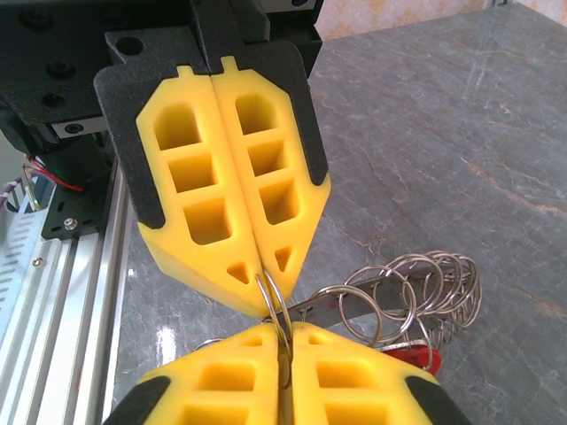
### What's the distance to the point at (246, 302) from the camera position?
0.088 m

### How far back from the lens is the point at (288, 274)?
0.093 m

### Is the point at (229, 297) more in the foreground than the point at (313, 387)?
no

### What's the 3D distance the point at (288, 274) to the point at (246, 302)?
0.013 m

### Would you say the point at (129, 336) or the point at (297, 373) is farther from the camera?
the point at (129, 336)

